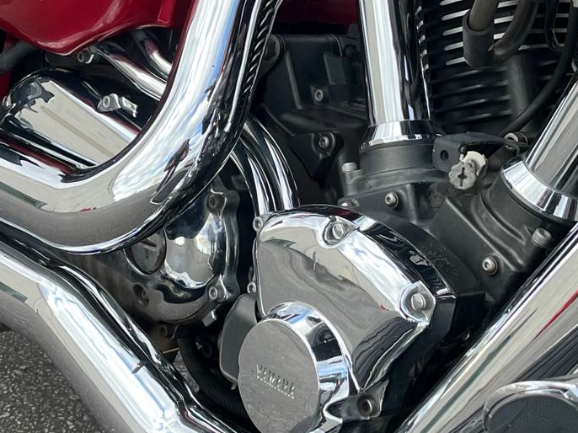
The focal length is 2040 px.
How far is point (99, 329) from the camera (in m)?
1.394
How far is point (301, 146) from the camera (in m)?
1.460
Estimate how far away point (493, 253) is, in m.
1.226
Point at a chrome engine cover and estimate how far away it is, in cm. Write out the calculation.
Pixel: (173, 248)
Edges: (34, 74), (218, 303)
Apparent size = √((218 - 34)² + (303 - 74)²) = 294 px
Real size ≈ 21.0 cm
Distance = focal length · real size / apparent size = 2040 · 21.0 / 294 = 145.7 cm
